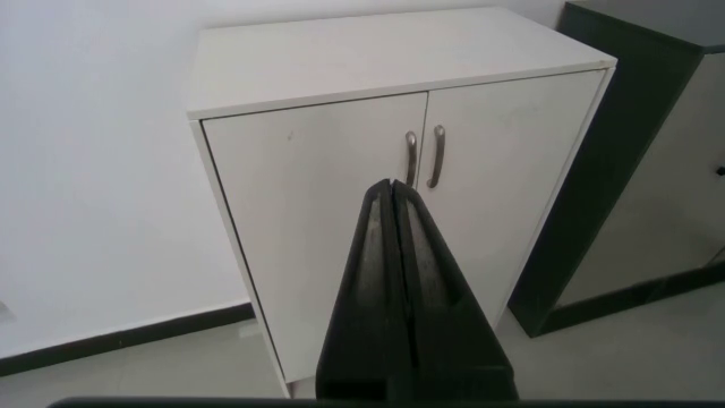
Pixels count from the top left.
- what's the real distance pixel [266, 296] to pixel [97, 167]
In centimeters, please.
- around 40.3 cm
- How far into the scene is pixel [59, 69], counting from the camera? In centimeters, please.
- around 55.1 cm
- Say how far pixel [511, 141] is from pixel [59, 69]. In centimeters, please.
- around 66.5 cm
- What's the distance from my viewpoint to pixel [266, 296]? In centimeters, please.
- around 54.8 cm
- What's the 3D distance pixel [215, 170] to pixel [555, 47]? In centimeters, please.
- around 46.3 cm
